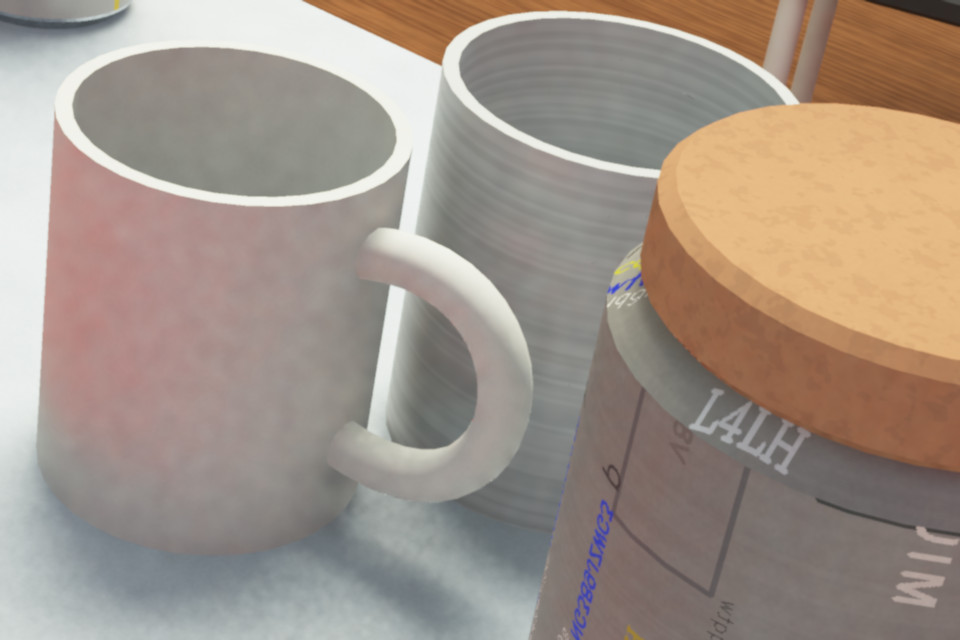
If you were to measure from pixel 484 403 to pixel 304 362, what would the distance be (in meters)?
0.03

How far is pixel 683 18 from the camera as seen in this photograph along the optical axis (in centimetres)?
300.1

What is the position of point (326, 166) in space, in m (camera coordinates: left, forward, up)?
(0.031, 0.400, 0.031)

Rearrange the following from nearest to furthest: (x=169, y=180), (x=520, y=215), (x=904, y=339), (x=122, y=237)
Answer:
(x=904, y=339), (x=122, y=237), (x=520, y=215), (x=169, y=180)

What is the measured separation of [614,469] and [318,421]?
12.8 cm

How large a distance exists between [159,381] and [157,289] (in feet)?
0.06

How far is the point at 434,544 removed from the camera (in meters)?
0.40

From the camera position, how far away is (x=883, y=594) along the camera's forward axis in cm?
23.7

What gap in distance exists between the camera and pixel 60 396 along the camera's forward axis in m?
0.38

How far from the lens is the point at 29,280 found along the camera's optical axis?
45.2cm

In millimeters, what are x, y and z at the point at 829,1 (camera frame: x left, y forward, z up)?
(-418, 2384, 381)

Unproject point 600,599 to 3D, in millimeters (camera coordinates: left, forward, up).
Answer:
(-16, 263, -37)

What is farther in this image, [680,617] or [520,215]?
[520,215]

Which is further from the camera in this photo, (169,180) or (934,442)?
(169,180)

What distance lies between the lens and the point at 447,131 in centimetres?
38.2

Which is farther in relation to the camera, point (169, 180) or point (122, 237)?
point (169, 180)

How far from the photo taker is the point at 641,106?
428 mm

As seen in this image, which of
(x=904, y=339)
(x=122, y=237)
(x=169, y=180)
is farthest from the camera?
(x=169, y=180)

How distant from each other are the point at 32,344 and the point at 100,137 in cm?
6.5

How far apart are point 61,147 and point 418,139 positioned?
0.20 m

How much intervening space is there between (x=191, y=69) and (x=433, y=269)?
7.5cm

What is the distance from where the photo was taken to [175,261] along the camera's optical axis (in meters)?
0.35

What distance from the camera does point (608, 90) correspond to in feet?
1.40
